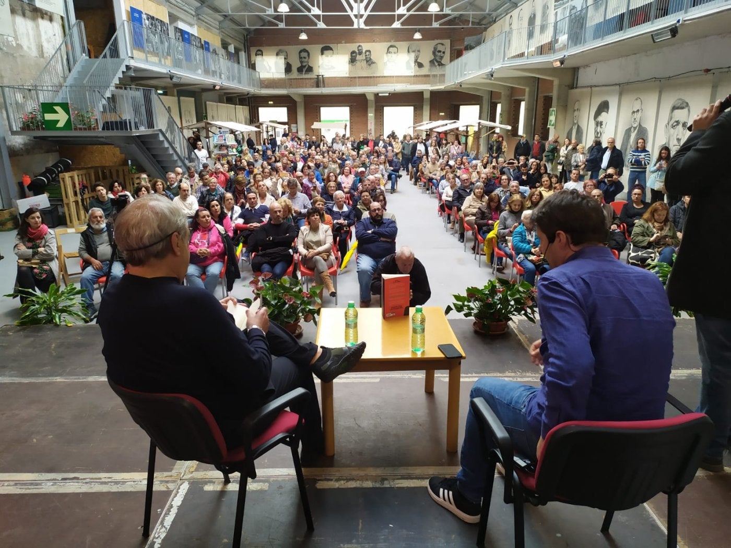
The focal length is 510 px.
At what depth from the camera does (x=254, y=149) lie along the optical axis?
2059cm

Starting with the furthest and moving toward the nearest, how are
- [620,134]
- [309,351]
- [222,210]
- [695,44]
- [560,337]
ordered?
[620,134] → [695,44] → [222,210] → [309,351] → [560,337]

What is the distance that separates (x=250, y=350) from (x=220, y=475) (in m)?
1.02

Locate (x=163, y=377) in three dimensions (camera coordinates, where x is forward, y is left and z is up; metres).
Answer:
(1.68, 0.67, -0.34)

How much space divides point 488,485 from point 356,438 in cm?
102

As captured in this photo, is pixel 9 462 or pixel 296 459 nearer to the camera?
pixel 296 459

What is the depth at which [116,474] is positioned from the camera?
7.92ft

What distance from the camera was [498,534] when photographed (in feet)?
6.66

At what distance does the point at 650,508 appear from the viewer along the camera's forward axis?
7.09 feet

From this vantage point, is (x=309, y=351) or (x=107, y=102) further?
(x=107, y=102)

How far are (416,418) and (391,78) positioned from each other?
1076 inches

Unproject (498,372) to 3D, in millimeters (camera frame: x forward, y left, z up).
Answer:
(3422, -904, -667)

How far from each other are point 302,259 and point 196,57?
541 inches

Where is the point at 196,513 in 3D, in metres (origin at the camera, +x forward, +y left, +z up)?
(2.18, 0.73, -1.03)

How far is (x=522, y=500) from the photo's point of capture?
164 cm

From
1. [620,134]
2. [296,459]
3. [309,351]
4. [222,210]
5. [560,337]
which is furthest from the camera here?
[620,134]

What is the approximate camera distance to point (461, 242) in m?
8.53

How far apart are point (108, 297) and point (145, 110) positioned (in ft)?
35.9

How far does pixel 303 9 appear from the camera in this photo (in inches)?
957

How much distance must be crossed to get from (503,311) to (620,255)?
4.04 metres

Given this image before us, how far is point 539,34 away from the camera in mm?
16953

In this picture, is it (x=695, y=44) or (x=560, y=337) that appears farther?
(x=695, y=44)

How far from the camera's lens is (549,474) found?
1.48 m
